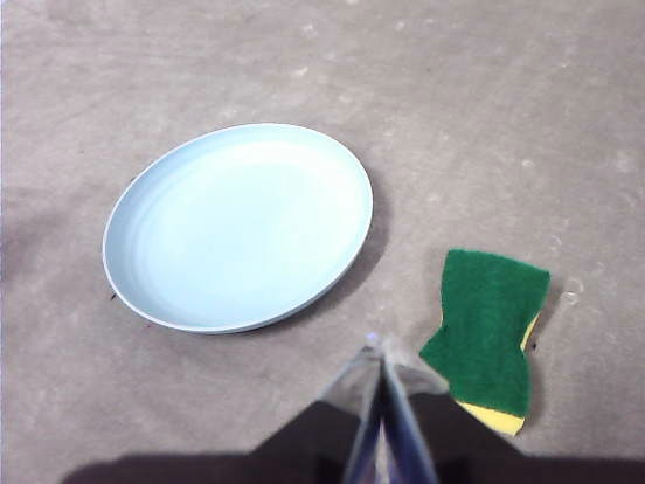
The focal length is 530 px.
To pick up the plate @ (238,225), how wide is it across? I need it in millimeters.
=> It's about 198 millimeters across.
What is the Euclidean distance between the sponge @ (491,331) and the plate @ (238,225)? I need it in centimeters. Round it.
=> approx 22 centimeters
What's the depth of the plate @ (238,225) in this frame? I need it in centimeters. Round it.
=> It's roughly 41 centimeters from the lens.
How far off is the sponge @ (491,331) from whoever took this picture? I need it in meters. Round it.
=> That's 0.31 meters.
